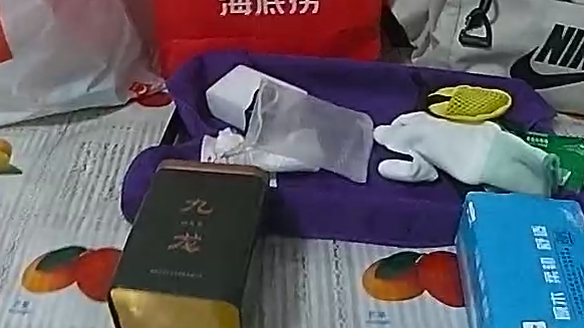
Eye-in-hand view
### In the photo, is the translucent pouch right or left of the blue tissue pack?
left

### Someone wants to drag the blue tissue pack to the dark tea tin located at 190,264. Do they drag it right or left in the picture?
left

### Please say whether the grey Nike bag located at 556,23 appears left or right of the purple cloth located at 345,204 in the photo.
right

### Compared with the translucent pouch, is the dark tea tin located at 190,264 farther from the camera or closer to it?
closer

